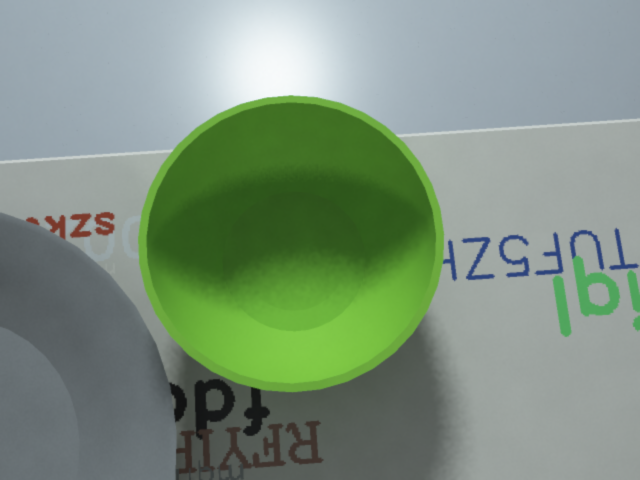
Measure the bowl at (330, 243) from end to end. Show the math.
True size ~ 11.0 cm
Edges: (138, 243), (443, 243)
Size in pixels = 443 - 138 = 305 px
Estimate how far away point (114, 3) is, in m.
1.34
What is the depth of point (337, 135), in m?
0.29
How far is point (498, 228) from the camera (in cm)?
31.3
